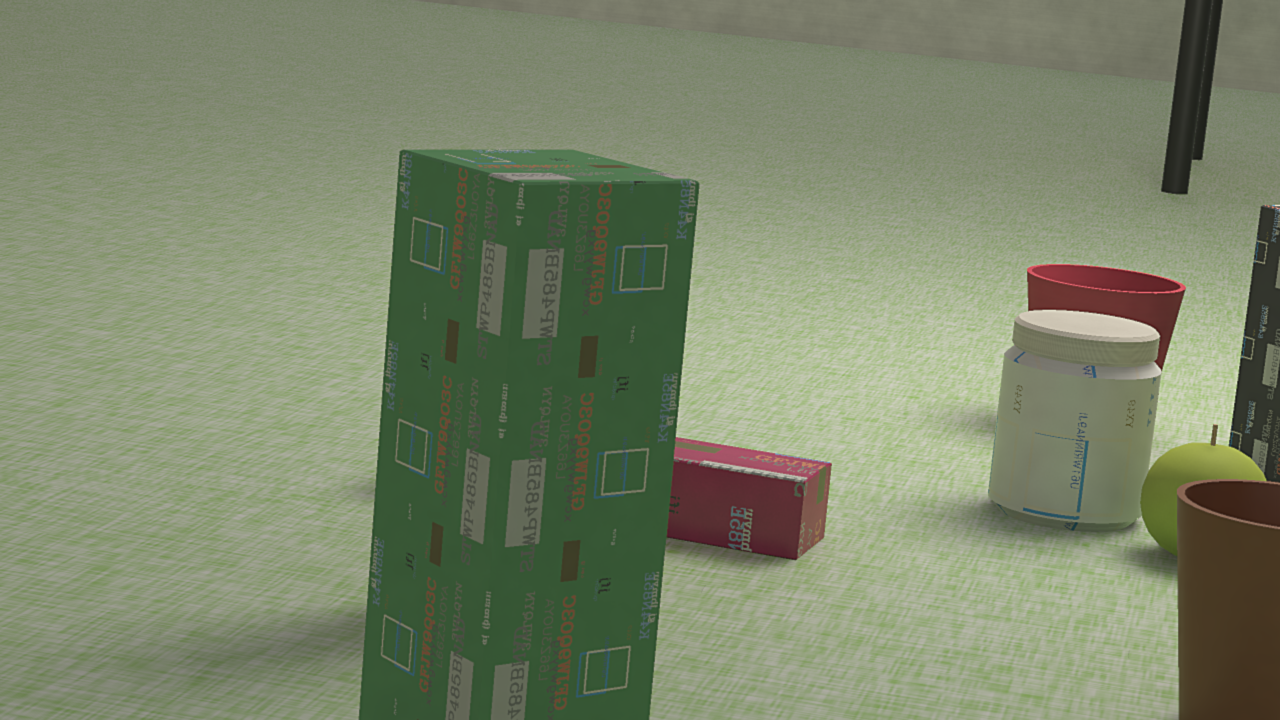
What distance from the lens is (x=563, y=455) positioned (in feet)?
2.789

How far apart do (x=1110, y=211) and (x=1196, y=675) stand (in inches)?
63.96

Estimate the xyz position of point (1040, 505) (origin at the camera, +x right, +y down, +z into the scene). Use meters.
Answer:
(0.198, 0.072, 1.325)

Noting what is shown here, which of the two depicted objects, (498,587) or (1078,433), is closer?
(498,587)

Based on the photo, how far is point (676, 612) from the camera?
1127mm

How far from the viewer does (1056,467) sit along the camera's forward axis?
4.326 feet

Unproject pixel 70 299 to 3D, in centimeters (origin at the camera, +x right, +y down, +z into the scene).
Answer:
(-35.9, -3.8, 168.8)

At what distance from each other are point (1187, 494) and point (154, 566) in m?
0.426

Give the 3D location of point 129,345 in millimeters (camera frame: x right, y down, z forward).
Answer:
(-298, -8, 1565)

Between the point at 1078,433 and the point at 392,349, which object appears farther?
the point at 1078,433

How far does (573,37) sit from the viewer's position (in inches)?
163.63

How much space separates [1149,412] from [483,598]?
57.1 cm

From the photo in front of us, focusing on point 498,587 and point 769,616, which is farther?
point 769,616

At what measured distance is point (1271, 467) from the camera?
146.2 cm

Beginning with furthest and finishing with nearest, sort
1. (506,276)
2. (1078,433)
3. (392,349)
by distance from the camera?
(1078,433)
(392,349)
(506,276)

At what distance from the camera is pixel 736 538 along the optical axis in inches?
48.56

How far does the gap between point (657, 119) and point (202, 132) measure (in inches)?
26.12

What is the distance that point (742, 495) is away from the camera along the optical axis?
122.9 cm

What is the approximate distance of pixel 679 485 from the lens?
1.239 metres

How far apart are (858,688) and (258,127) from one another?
171.5 centimetres

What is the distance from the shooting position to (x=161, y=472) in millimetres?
1281

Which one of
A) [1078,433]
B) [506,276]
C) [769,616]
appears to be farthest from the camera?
[1078,433]

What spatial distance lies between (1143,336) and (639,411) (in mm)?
518
